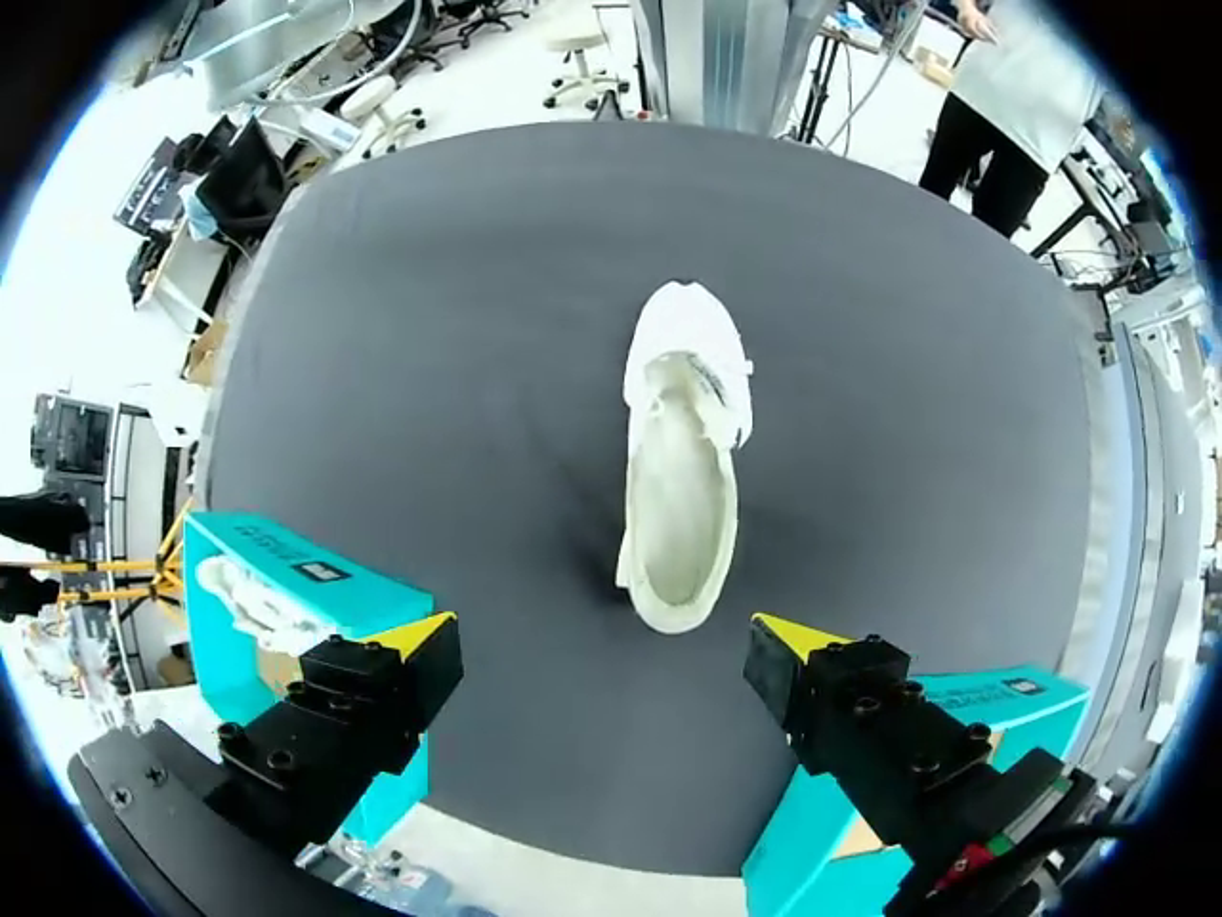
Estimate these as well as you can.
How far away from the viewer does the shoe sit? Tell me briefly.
About 0.266 meters.
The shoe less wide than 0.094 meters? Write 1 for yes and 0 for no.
1
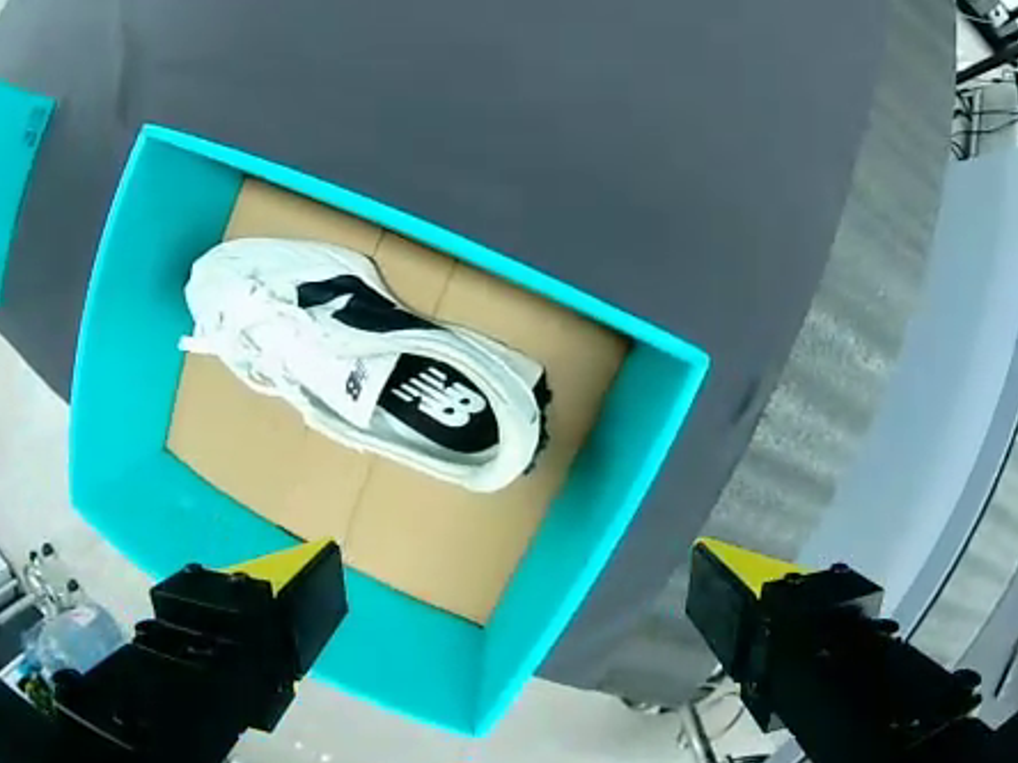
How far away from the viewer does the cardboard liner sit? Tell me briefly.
About 0.382 meters.
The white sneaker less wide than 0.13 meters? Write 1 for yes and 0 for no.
1
